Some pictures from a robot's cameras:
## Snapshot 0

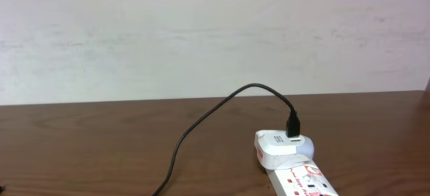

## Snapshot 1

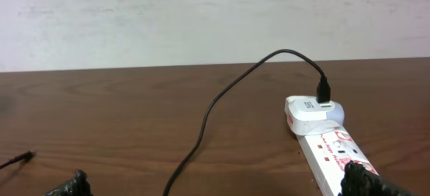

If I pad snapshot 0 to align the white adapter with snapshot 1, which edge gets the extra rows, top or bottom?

Bottom.

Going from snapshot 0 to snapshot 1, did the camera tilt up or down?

Down.

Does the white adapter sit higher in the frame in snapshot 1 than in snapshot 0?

Yes.

